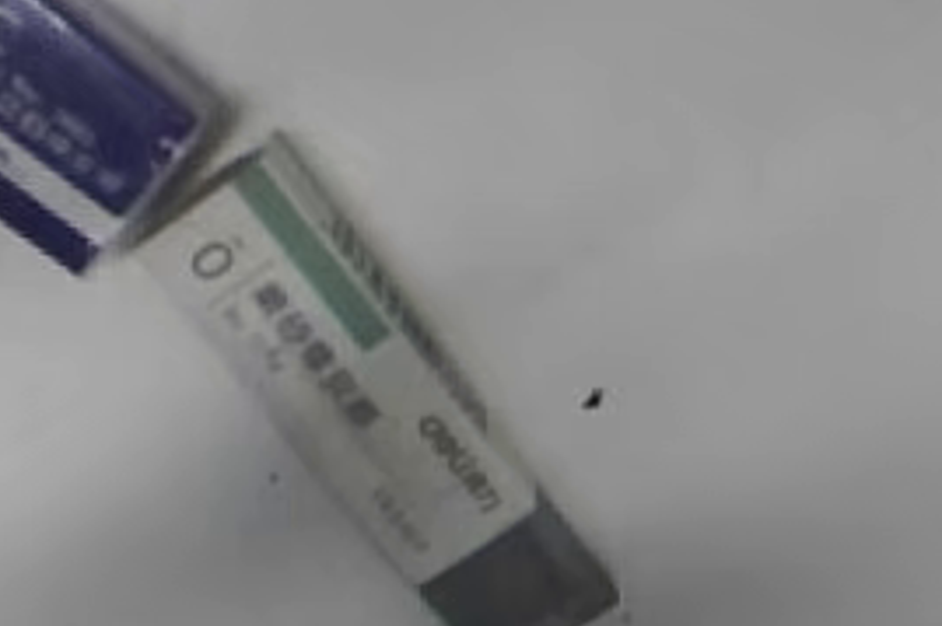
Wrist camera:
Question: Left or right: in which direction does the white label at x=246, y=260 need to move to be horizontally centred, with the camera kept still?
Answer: right

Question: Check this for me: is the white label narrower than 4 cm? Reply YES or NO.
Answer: YES

